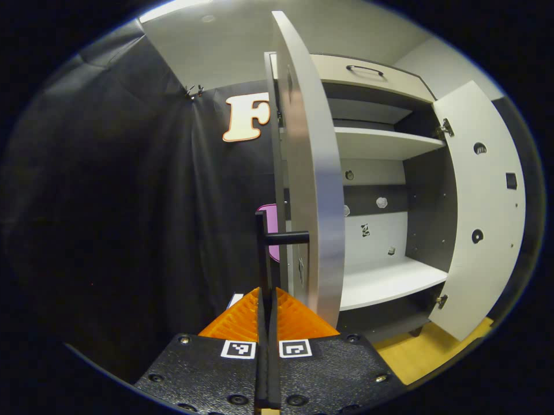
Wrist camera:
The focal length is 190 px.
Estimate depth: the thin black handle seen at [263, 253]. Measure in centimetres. That's 11.4 centimetres.
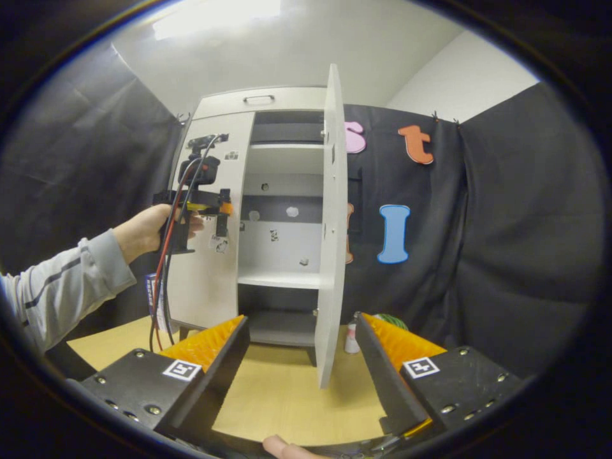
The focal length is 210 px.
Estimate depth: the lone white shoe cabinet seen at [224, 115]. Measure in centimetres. That's 60.6 centimetres.
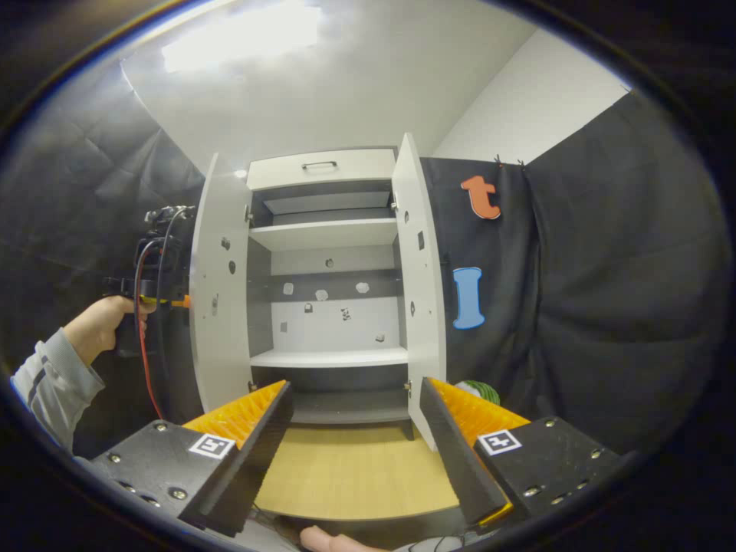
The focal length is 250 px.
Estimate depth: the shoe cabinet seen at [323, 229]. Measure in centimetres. That's 77.7 centimetres.
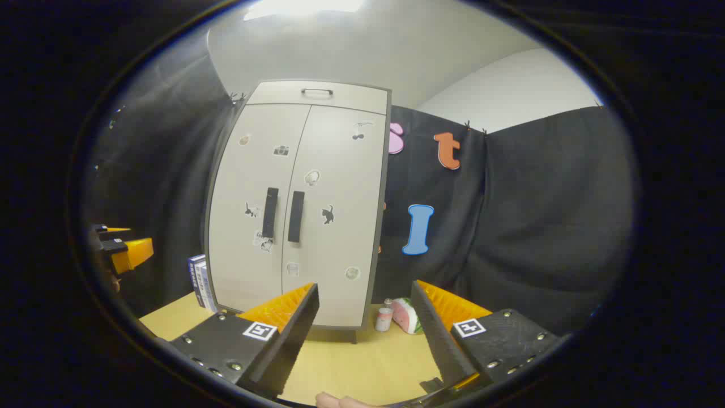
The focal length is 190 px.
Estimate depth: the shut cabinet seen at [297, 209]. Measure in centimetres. That's 46.5 centimetres.
